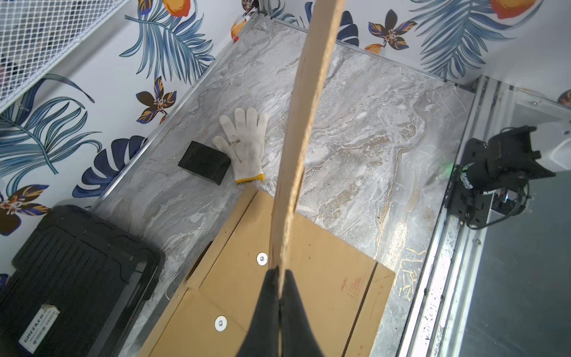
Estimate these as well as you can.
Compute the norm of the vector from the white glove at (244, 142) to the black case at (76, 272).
Roughly 41.4 cm
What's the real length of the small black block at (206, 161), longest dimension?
Roughly 11.2 cm
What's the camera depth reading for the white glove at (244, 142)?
Roughly 53.6 cm
